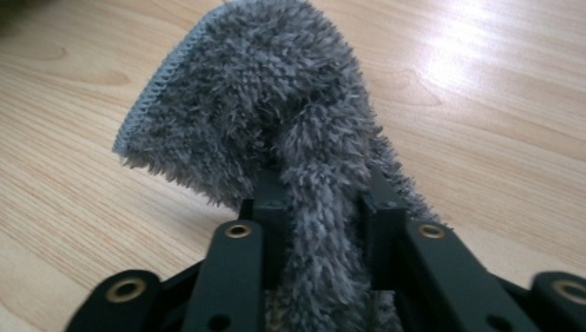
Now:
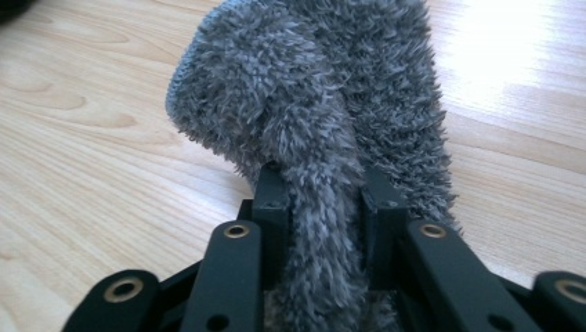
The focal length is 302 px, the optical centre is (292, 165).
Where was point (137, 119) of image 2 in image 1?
[131, 78]
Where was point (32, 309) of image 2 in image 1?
[14, 277]
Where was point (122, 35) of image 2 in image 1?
out of view
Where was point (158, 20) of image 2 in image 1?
out of view
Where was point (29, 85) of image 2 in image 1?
out of view
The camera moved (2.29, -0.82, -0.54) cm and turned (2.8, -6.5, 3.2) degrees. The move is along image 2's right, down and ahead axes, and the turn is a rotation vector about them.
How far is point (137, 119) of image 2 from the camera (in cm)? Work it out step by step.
Match in image 1: (131, 78)
Lens distortion: small
Without the rotation = (131, 78) rotated by (-2.8, 6.5, -3.2) degrees = (170, 105)
Disparity in x = 170 - 137 = 33 px
Pixels from centre = 170 - 292 = -122 px
Depth = (focal length · move right - pixels from centre · move ahead) / disparity = (302 · 2.29 - (-122) · (-0.54)) / 33 = (691.58 - 65.88) / 33 = 625.7 / 33 = 19.0 cm
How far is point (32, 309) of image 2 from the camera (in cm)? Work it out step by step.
Match in image 1: (14, 277)
Lens distortion: small
Without the rotation = (14, 277) rotated by (-2.8, 6.5, -3.2) degrees = (73, 297)
Disparity in x = 73 - 32 = 41 px
Pixels from centre = 73 - 292 = -219 px
Depth = (focal length · move right - pixels from centre · move ahead) / disparity = (302 · 2.29 - (-219) · (-0.54)) / 41 = (691.58 - 118.26) / 41 = 573.32 / 41 = 14.0 cm
